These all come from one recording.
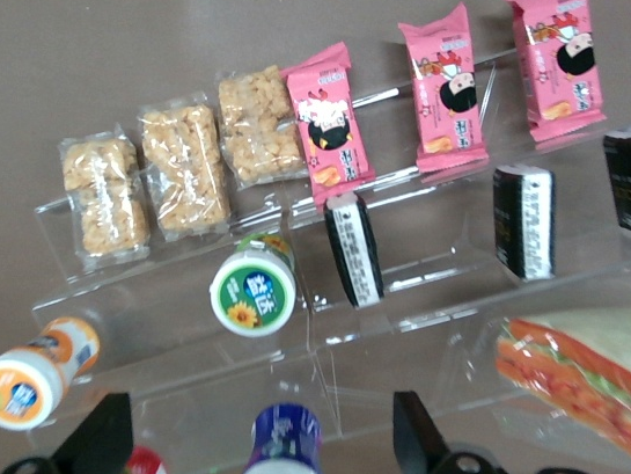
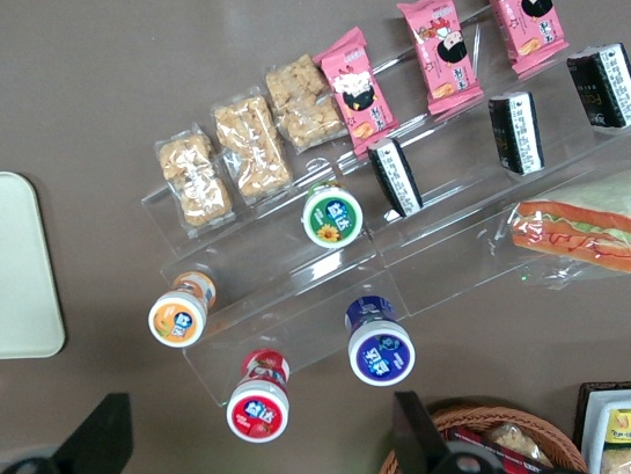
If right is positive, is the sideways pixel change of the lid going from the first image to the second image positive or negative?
positive
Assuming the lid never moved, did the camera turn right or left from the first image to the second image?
left
